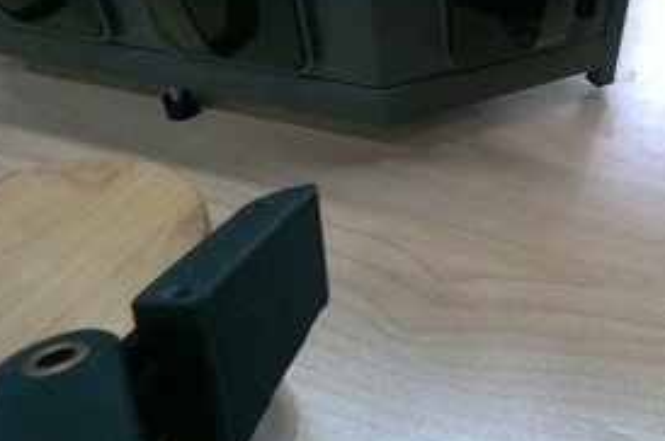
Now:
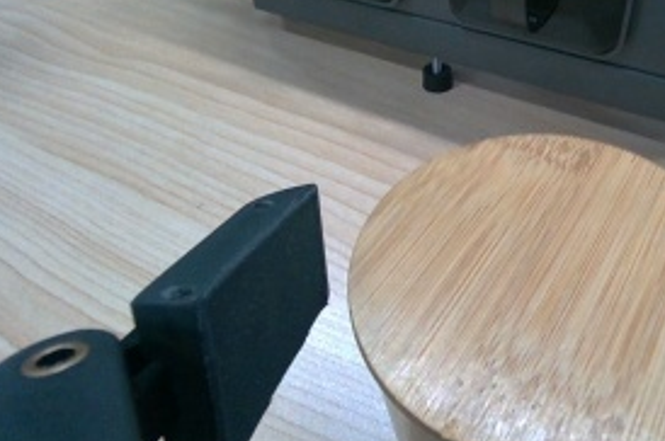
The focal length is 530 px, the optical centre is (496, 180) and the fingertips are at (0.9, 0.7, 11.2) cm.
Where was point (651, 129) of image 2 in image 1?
[379, 134]
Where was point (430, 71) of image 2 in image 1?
[171, 100]
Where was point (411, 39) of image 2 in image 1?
[140, 71]
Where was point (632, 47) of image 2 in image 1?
[323, 60]
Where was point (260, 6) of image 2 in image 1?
out of view
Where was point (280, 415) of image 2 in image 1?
out of view
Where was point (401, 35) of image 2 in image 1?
[130, 67]
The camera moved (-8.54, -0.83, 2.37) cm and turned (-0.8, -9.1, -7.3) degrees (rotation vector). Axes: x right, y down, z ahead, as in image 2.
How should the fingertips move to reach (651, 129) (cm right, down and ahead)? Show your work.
Same point in image 1: (379, 134)
Lens distortion: small
Corrected for the turn = (379, 134) rotated by (0.8, 9.1, 7.3) degrees = (472, 119)
Parallax in x = 472 − 651 = -179 px
Pixels from centre = 472 − 496 = -24 px
Depth = (focal length × move right − pixels from centre × move ahead) ÷ parallax = (530 × (-8.54) − (-24) × 2.37) ÷ (-179) = (-4526.2 − (-56.88)) ÷ (-179) = -4469.32 ÷ (-179) = 25.0 cm
Right of the camera = (x − centre x) × depth ÷ focal length = (651 − 496) × 25.0 ÷ 530 = 7.3 cm
Down from the camera = (y − centre y) × depth ÷ focal length = (129 − 180) × 25.0 ÷ 530 = -2.4 cm
From the fingertips = (right, down, depth) − fingertips = (7.3, -2.4, 25.0) − (0.9, 0.7, 11.2) = (6.4, -3.1, 13.8) cm
If I closed now, would that point be between the fingertips? no
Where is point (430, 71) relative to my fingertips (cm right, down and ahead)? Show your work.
Same point in image 1: (171, 100)
Lens distortion: small
Corrected for the turn = (171, 100) rotated by (0.8, 9.1, 7.3) degrees = (288, 66)
Parallax in x = 288 − 430 = -142 px
Pixels from centre = 288 − 496 = -208 px
Depth = (focal length × move right − pixels from centre × move ahead) ÷ parallax = (530 × (-8.54) − (-208) × 2.37) ÷ (-142) = (-4526.2 − (-492.96)) ÷ (-142) = -4033.24 ÷ (-142) = 28.4 cm
Right of the camera = (x − centre x) × depth ÷ focal length = (430 − 496) × 28.4 ÷ 530 = -3.5 cm
Down from the camera = (y − centre y) × depth ÷ focal length = (71 − 180) × 28.4 ÷ 530 = -5.8 cm
From the fingertips = (right, down, depth) − fingertips = (-3.5, -5.8, 28.4) − (0.9, 0.7, 11.2) = (-4.4, -6.5, 17.2) cm
If I closed now, would that point be between the fingertips? no
